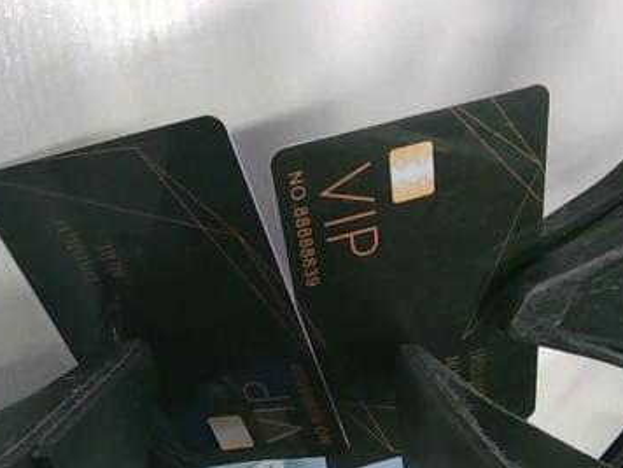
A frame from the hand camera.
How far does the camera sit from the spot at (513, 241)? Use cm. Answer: Around 14.1 centimetres.
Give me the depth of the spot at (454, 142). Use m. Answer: 0.130 metres from the camera.
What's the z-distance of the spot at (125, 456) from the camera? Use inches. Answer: I'd estimate 4.8 inches.
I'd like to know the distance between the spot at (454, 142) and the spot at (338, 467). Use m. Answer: It's about 0.078 metres.
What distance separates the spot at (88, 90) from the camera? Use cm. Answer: I'd say 14.6 centimetres.
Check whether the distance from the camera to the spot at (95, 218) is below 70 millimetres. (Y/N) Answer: N
